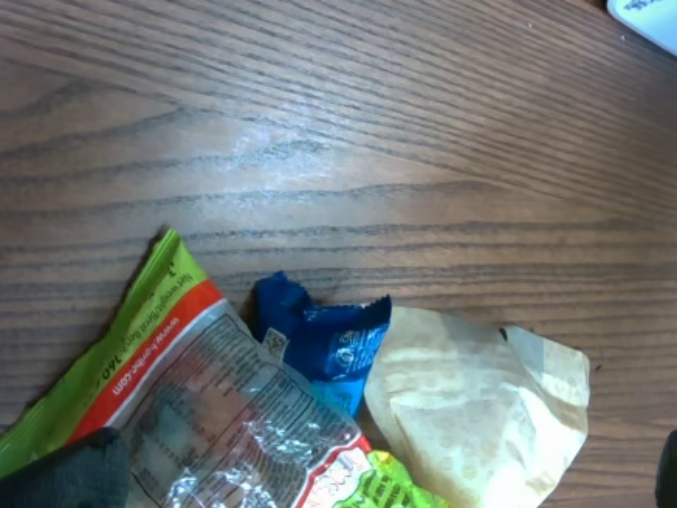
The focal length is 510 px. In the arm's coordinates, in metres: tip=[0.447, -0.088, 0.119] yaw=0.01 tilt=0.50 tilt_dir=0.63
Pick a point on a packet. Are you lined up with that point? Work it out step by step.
Packet: at (262, 480)
Spot straight below the gripper: (272, 326)
Error right in the picture ≈ -0.011 m
Error up in the picture ≈ -0.042 m
Picture right, in the arm's axes = (cos(yaw), sin(yaw)) = (cos(0.01), sin(0.01)) = (1.000, 0.010)
Picture up, in the arm's axes = (-sin(yaw), cos(yaw)) = (-0.010, 1.000)
Move = error right · picture right + error up · picture up = -0.011 · (1.000, 0.010) + (-0.042) · (-0.010, 1.000) = (-0.011, -0.042) m
Target = tip + move = (0.447, -0.088) + (-0.011, -0.042) = (0.436, -0.130) m
Distance to move = √((-0.011)² + (-0.042)²) = 0.043 m
Lined up (within 0.02 m)? 0.043 ≥ 0.02, so no
